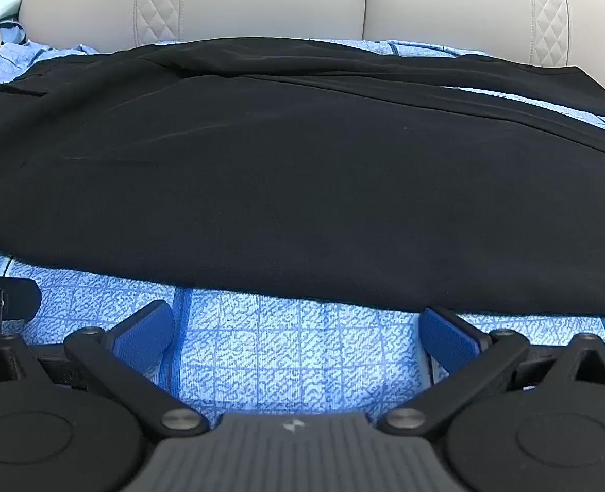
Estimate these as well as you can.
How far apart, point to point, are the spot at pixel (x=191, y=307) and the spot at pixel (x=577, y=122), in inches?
14.6 inches
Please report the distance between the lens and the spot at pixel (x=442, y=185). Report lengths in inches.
8.7 inches
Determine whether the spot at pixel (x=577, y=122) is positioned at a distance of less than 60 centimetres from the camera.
yes
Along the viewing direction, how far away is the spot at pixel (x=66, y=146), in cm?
24.6 centimetres
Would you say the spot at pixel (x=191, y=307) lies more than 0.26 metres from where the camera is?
no
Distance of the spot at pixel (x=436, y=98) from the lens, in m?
0.307 metres
